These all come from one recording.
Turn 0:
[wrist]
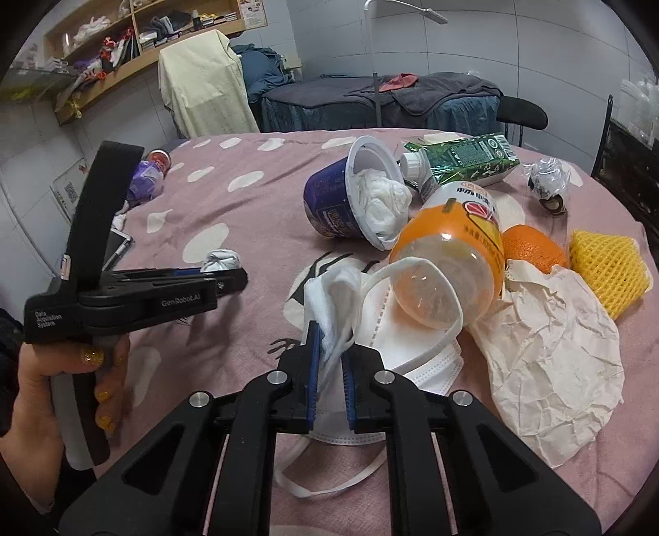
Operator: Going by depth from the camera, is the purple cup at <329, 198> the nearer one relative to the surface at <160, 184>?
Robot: Yep.
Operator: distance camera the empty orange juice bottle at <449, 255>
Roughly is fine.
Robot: ~11 cm.
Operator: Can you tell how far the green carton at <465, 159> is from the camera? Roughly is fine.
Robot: ~20 cm.
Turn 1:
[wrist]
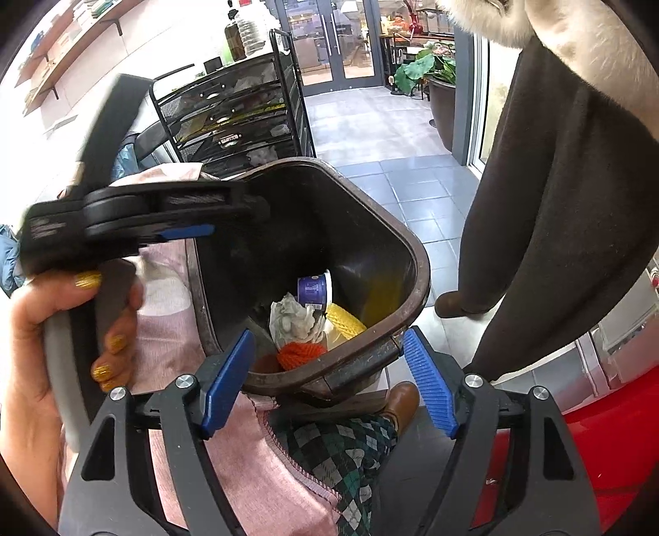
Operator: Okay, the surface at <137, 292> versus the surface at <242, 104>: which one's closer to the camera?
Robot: The surface at <137, 292>.
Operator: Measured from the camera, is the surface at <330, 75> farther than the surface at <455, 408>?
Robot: Yep.
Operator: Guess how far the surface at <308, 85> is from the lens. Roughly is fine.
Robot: ~335 cm.
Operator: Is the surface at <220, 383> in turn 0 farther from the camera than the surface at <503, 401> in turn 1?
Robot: Yep.
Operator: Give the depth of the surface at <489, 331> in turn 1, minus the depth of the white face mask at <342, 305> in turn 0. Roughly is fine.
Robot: 37 cm.
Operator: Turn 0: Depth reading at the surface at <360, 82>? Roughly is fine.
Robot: ~116 cm.
